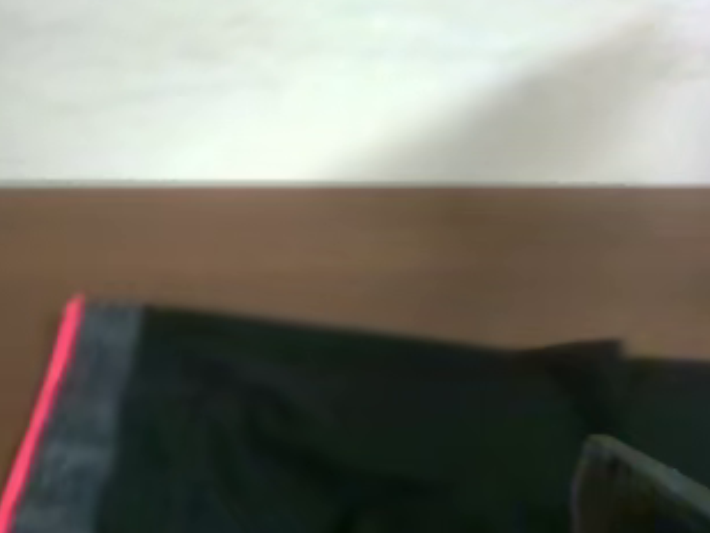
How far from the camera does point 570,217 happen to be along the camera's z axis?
2.285ft

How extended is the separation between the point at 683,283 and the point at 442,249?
0.180 meters

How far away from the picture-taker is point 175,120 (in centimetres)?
60.2

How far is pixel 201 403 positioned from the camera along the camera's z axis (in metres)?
0.396

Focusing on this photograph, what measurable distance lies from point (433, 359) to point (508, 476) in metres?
0.093

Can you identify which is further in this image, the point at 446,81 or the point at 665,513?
the point at 446,81

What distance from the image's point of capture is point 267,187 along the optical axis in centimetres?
65.2

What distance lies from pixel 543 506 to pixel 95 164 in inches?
16.59

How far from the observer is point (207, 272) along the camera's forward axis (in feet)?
1.681

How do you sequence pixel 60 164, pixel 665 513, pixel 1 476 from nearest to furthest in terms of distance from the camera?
pixel 665 513
pixel 1 476
pixel 60 164

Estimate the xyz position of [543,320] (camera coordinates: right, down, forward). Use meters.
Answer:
(0.122, 0.035, 0.534)

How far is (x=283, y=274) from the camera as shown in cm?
52.7

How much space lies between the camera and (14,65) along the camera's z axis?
0.536m

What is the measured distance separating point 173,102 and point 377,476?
35.8cm

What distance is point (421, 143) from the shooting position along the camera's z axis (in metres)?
0.689

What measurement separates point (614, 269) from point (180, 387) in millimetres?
367

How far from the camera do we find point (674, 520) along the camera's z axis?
3.29 inches

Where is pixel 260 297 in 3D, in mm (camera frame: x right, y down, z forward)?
(-64, 21, 498)

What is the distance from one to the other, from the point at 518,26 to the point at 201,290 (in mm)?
369

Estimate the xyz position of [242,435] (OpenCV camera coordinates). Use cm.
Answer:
(-5.8, 8.6, 38.2)

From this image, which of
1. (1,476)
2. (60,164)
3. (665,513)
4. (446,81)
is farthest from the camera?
(446,81)

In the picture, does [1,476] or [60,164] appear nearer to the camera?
[1,476]

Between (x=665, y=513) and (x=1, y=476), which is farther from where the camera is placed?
(x=1, y=476)
